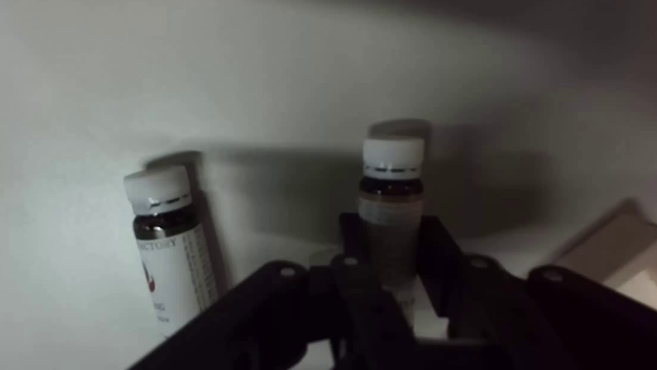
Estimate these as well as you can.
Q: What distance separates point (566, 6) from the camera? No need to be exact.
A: 171 millimeters
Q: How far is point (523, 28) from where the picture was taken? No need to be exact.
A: 171 millimeters
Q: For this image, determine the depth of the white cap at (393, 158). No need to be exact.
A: 154 millimeters
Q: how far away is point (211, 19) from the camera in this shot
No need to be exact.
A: 159 millimeters
